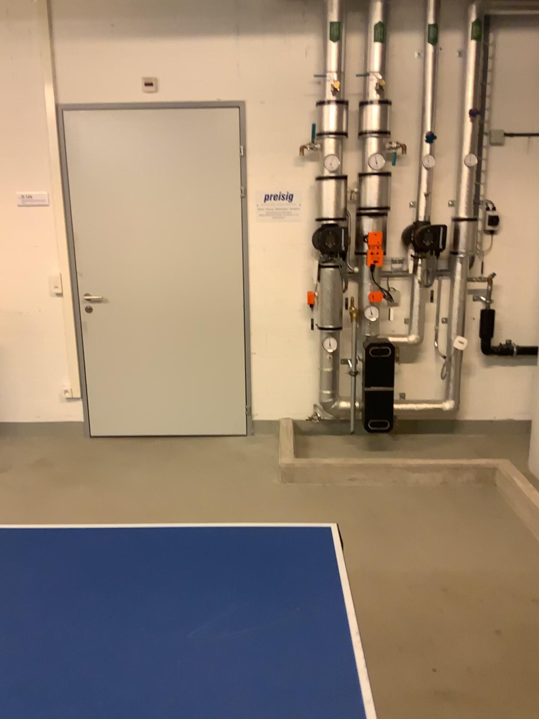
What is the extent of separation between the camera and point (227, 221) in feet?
12.9

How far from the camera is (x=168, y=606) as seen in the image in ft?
3.93

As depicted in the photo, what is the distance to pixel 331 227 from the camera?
12.4ft

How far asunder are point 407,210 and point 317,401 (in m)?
1.45

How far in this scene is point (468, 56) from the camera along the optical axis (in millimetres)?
3617

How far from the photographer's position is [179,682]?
3.30ft

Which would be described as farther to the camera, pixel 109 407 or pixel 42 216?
pixel 109 407

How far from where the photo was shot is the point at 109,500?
3.30 m

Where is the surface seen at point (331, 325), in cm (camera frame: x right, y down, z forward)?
(42, -17, 394)

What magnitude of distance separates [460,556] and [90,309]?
2.79m

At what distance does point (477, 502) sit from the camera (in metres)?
3.20

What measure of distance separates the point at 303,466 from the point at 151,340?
54.2 inches

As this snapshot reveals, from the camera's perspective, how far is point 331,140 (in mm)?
3693

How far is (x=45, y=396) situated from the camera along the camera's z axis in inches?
168

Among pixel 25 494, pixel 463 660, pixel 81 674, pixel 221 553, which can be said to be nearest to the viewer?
pixel 81 674

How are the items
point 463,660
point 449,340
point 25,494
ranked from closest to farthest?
point 463,660 → point 25,494 → point 449,340

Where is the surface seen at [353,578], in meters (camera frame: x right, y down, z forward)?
(0.36, 0.96, 2.54)

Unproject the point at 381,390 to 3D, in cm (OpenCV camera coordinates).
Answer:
(76, 26, 398)

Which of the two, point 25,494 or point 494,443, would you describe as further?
point 494,443

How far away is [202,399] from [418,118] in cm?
235

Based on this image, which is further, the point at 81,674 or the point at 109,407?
the point at 109,407

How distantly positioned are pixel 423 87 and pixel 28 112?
252cm

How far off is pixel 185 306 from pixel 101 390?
2.83ft
